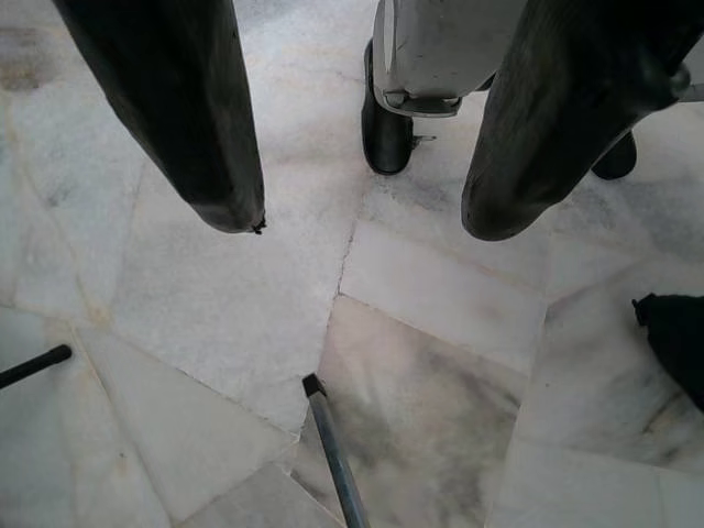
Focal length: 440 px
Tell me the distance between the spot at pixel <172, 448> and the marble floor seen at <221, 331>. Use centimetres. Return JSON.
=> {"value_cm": 19.1}
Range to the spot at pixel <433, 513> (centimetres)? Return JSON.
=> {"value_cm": 63.9}
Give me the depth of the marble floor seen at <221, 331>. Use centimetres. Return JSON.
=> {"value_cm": 63.0}
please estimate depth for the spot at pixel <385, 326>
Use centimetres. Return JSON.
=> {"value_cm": 62.3}
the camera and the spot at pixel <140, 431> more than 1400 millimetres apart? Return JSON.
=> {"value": false}
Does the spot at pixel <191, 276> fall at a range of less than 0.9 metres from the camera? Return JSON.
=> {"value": true}
